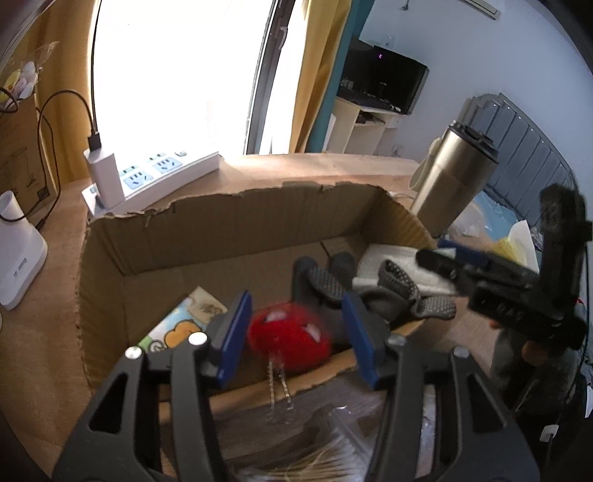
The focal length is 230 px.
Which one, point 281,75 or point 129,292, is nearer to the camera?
point 129,292

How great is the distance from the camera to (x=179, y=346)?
0.230 ft

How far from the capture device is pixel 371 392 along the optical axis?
0.144 meters

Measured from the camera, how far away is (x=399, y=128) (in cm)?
163.9

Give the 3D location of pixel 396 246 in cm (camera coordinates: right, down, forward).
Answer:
(10.2, 0.6, 21.1)

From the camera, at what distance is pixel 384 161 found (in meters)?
0.448

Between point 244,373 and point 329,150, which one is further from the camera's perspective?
point 329,150

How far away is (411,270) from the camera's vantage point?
17.0cm

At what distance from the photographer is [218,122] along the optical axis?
1032 mm

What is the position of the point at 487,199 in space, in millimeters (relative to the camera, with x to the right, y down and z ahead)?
(1458, -303, 1231)

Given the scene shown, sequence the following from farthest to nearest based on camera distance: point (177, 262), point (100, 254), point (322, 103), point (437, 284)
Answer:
point (322, 103), point (177, 262), point (437, 284), point (100, 254)

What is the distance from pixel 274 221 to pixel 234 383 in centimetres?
13.0

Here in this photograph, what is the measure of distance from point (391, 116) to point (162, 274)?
1.642 m

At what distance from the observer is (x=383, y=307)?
0.468ft

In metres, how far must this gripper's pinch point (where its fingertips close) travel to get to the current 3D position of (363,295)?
0.052

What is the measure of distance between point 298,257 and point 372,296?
8.9 centimetres

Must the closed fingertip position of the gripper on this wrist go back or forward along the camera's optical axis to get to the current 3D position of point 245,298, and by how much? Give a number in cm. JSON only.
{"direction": "back", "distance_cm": 2.1}

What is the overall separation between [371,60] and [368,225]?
5.460 feet

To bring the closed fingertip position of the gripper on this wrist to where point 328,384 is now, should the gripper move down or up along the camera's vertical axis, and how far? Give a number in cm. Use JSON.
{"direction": "down", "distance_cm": 7.4}

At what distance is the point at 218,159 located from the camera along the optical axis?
291 millimetres

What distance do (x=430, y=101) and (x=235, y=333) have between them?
6.853 ft

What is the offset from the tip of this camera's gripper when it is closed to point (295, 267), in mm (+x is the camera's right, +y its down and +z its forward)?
(1, -9, 77)

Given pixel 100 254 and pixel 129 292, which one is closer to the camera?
pixel 100 254

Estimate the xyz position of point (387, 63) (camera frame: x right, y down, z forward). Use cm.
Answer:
(68.3, -129.0, 118.9)

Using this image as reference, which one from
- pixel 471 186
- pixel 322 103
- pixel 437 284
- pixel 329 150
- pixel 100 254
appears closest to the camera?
pixel 100 254

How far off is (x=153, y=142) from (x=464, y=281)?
125.7 cm

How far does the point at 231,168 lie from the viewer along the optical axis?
1.013ft
